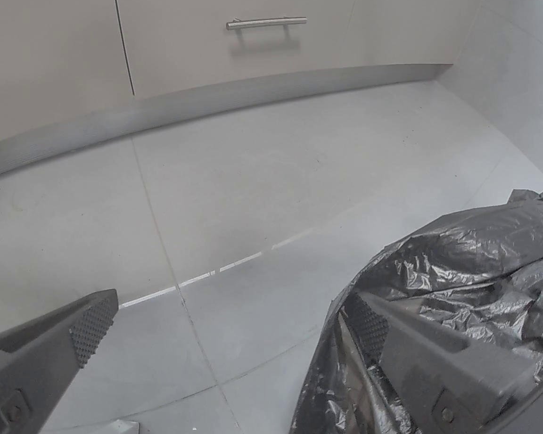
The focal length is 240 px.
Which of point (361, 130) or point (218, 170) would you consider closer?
point (218, 170)

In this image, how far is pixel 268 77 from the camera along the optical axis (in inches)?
19.66

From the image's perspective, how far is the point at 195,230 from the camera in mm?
352

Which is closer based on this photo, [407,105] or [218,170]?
[218,170]

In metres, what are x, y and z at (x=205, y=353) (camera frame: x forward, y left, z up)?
(0.271, 0.072, -0.165)

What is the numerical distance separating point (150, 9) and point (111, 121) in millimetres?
239

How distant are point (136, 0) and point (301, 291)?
1.485 feet

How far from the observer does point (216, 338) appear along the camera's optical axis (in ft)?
0.928

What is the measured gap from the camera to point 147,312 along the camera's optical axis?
278 mm

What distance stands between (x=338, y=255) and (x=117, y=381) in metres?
0.341

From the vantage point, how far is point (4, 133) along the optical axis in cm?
22.1

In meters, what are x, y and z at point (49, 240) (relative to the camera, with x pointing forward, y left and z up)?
(0.282, 0.335, -0.051)

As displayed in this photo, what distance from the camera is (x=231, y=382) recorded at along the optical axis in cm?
26.0

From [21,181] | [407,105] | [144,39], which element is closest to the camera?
[144,39]

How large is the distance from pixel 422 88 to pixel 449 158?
43.4cm

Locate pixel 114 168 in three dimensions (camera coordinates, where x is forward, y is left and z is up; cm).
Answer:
(37.9, 28.4, 8.2)

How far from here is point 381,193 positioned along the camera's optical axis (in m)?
0.465

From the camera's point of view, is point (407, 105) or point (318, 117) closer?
point (318, 117)

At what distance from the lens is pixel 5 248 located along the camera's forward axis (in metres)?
0.251

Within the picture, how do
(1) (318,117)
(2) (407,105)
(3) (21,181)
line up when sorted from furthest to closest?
1. (2) (407,105)
2. (1) (318,117)
3. (3) (21,181)

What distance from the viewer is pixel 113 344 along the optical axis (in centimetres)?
24.6

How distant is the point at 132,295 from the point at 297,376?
229 mm

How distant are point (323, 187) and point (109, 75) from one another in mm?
404
